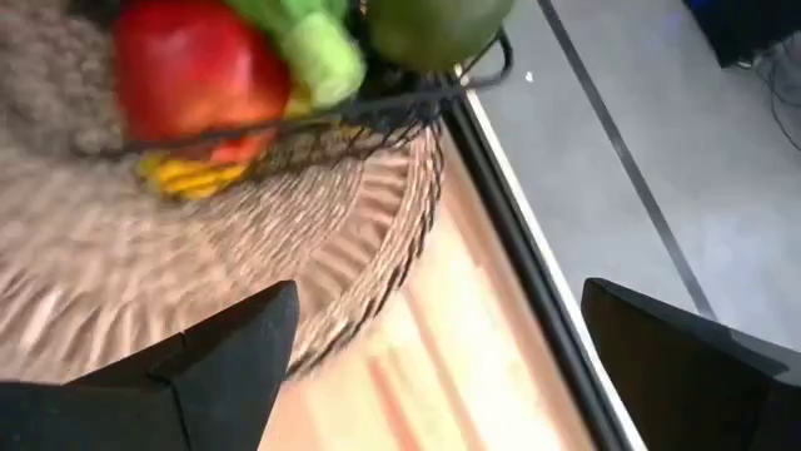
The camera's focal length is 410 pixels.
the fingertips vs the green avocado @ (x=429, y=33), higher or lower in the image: lower
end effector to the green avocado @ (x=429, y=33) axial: 98 mm
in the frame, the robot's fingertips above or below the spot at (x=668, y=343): above
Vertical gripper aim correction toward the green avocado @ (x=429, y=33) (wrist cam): up
